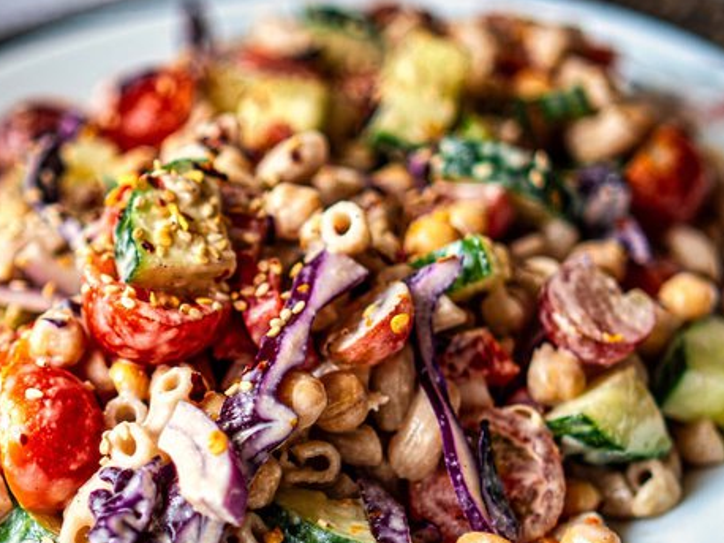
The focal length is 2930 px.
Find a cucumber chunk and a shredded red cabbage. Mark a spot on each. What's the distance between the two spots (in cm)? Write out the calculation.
Cucumber chunk: pixel (505, 171), depth ≈ 58.9 cm
Shredded red cabbage: pixel (438, 393), depth ≈ 54.7 cm
Gap in the image plane ≈ 4.6 cm
Depth gap = 58.9 - 54.7 = 4.2 cm
Distance = √(gap in the image plane² + depth gap²) = √(4.6² + 4.2²) = 6.2 cm
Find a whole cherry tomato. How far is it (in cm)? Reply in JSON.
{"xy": [45, 431], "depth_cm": 53.5}
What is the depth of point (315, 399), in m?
0.530
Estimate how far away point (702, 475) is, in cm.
56.4
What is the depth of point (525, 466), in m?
0.552
